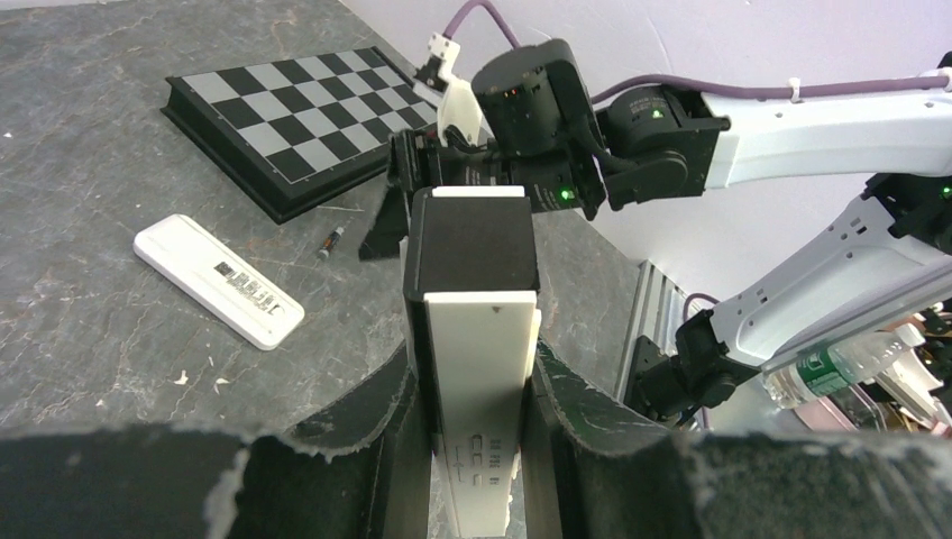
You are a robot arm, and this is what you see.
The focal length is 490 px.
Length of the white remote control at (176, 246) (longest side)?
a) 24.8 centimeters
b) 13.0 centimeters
b
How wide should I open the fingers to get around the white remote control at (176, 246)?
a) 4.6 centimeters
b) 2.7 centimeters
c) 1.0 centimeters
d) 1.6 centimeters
a
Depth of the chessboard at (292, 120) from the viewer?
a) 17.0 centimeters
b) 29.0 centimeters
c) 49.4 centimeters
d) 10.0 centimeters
c
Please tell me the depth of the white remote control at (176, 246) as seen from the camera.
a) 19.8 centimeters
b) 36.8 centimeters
b
